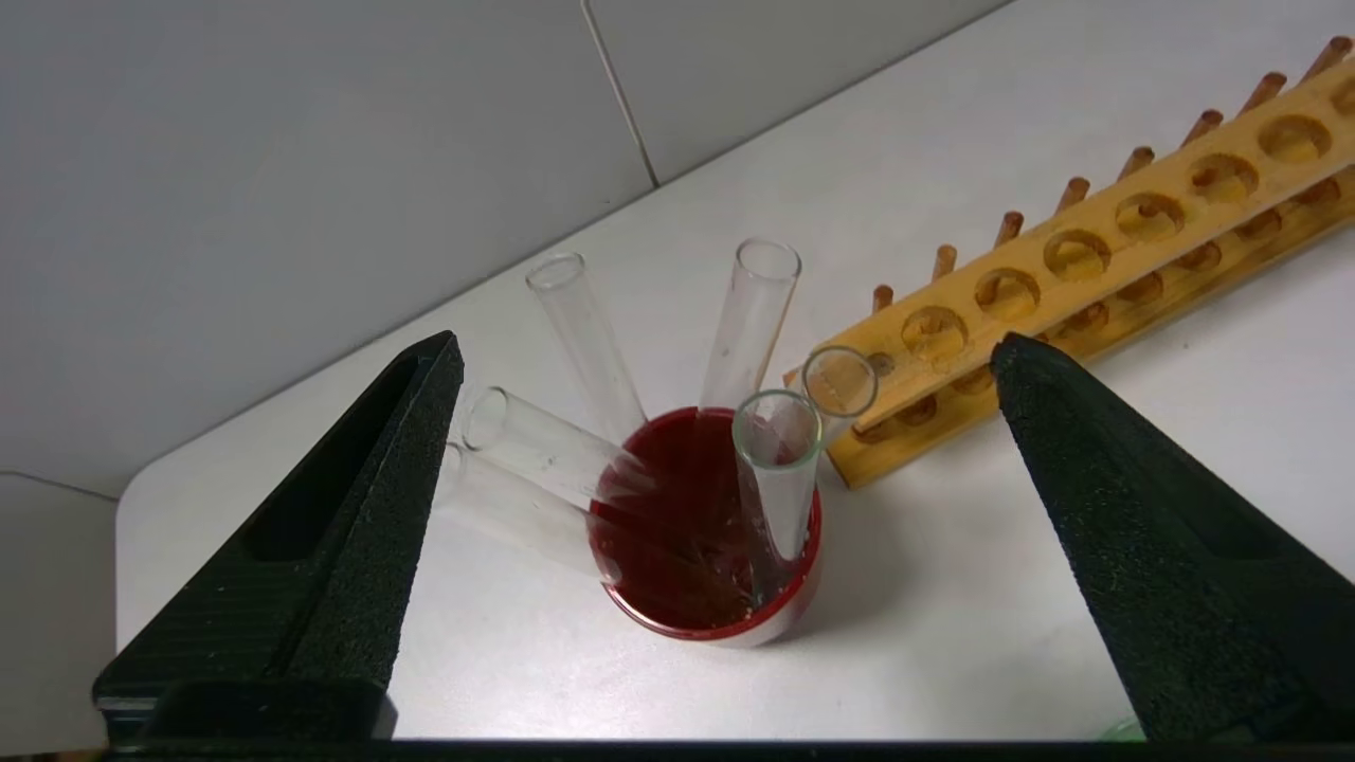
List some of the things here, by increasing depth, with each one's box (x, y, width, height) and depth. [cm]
1. wooden test tube rack: [823, 37, 532, 452]; 24.5 cm
2. red cup: [591, 407, 230, 241]; 26.0 cm

